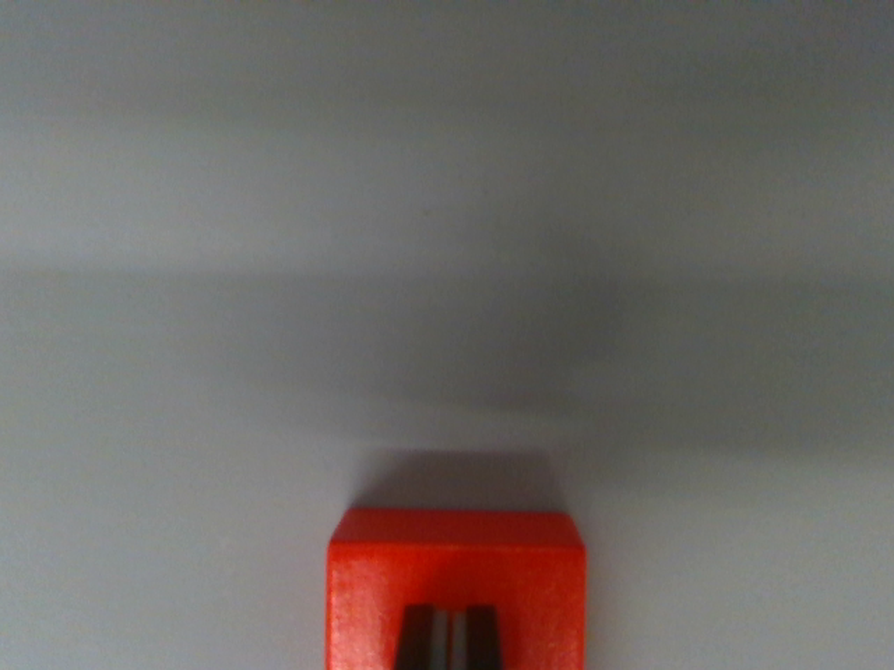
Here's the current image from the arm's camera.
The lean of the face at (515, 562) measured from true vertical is 85°.
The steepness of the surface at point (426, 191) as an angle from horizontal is 0°.
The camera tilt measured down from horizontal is 84°.
